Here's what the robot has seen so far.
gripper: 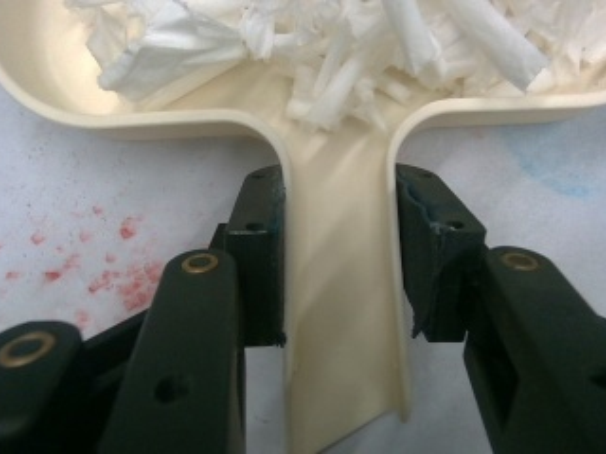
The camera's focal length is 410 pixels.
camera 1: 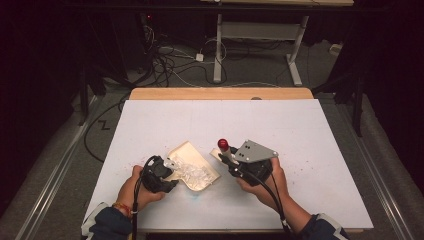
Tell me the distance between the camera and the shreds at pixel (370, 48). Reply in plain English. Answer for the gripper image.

The range from the camera to the shreds at pixel (370, 48) is 3.8 in.

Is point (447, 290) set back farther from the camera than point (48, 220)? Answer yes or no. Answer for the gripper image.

no

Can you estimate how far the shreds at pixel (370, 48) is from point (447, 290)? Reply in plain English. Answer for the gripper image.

The shreds at pixel (370, 48) lie at a distance from point (447, 290) of about 2.3 in.

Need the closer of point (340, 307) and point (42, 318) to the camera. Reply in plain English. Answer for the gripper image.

Comparing how far point (340, 307) and point (42, 318) are from the camera, the nearer is point (340, 307).

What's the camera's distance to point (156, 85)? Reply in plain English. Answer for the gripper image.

Measured from the camera, point (156, 85) is 4.0 in away.

